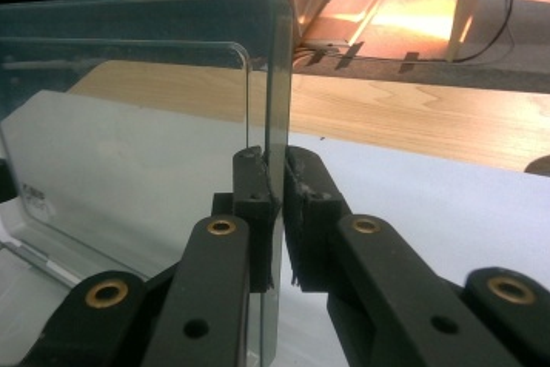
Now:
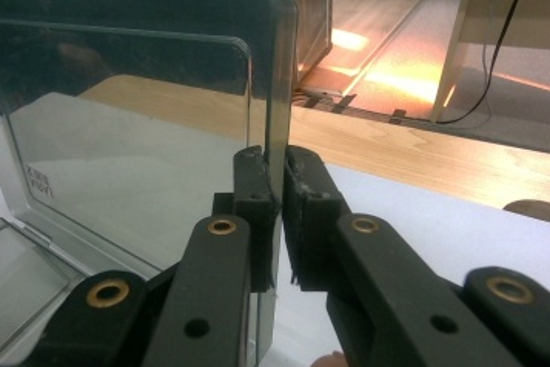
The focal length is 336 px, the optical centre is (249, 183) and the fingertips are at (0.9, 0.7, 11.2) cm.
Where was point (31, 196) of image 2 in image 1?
[27, 214]
